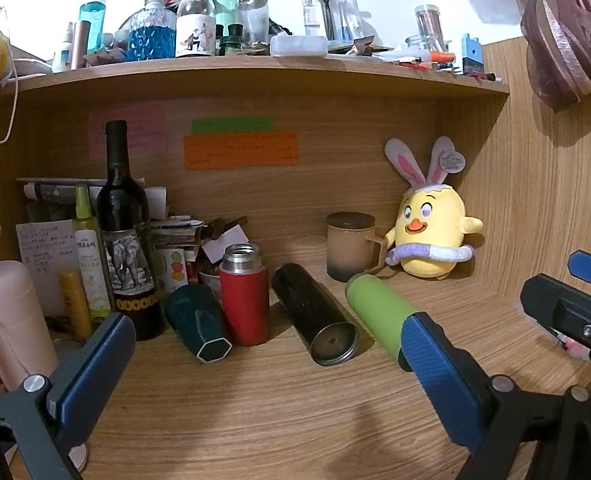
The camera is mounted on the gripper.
Which is at less depth: the point at (412,232) or the point at (144,331)? Closer: the point at (144,331)
More than 4 inches between the camera and the point at (97,426)? yes
Which sits closer to the camera, the point at (461,97) or the point at (322,367), in this frame? The point at (322,367) is nearer the lens.
Hey, which is nearer the camera, the point at (302,360) or the point at (282,153)? Closer: the point at (302,360)
I'd like to know the distance between the point at (412,232) and the point at (302,360). Give it in inches. Looks like 12.6 inches.
Give me the direct distance from the point at (144,331) to the point at (322,367). Give it in inches. Just about 9.5 inches.
How much is the distance from the point at (461,97) to the point at (282,153), in inches? I get 14.7 inches.
